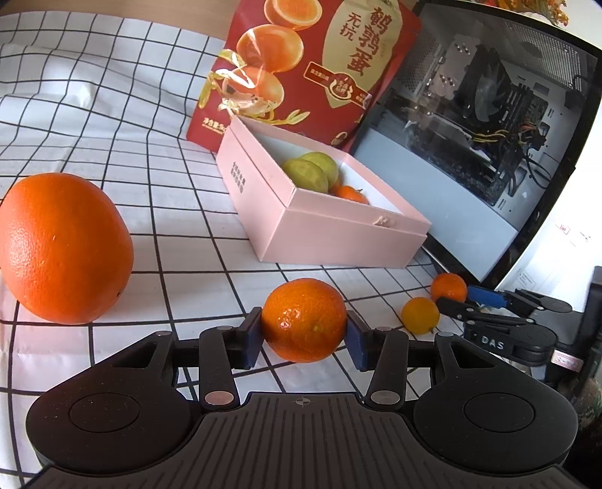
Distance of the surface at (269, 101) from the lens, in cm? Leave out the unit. 33.8
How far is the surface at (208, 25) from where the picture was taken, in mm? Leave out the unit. 308
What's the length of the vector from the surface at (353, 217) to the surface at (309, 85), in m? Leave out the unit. 0.226
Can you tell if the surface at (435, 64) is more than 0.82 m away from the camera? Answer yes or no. No
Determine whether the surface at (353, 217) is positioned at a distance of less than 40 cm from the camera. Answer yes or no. Yes
